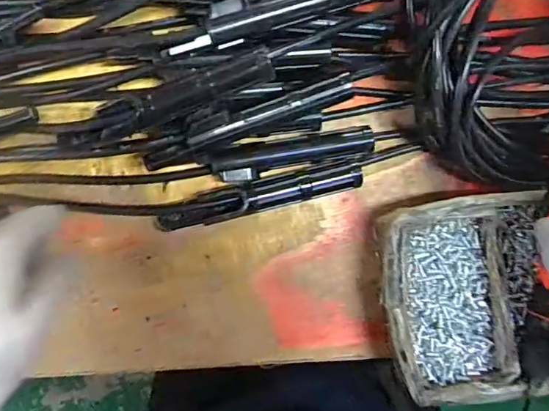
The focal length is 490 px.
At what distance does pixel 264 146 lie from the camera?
46.0 cm

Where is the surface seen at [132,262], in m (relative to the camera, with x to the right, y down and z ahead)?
(-0.132, 0.053, 0.453)

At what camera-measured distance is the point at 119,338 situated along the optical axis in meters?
0.446

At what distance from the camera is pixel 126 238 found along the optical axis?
450mm

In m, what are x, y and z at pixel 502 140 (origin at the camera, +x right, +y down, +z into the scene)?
(0.219, -0.063, 0.475)

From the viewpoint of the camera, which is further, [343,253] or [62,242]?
[343,253]

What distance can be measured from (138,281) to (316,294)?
170 millimetres

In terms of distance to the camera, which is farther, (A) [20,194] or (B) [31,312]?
(A) [20,194]

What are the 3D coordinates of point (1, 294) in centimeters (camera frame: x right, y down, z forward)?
(-17.3, 5.7, 30.7)

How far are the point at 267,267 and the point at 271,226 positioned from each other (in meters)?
0.039

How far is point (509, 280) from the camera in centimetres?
47.0

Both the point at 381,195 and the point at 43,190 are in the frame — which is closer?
the point at 43,190

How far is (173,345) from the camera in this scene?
1.487 ft

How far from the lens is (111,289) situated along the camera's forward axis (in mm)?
448

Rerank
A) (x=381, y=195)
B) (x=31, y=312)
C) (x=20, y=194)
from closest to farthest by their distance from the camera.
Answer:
(x=31, y=312), (x=20, y=194), (x=381, y=195)

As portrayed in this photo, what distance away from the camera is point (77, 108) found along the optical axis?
451mm

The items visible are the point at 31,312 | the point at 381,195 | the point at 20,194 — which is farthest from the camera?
the point at 381,195

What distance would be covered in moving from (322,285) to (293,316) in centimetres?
4.1

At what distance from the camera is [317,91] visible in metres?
0.426

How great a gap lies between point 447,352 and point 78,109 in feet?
1.349

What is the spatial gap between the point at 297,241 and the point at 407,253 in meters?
0.103

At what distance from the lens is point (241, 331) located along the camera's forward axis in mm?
460

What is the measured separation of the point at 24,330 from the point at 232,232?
20.1 centimetres
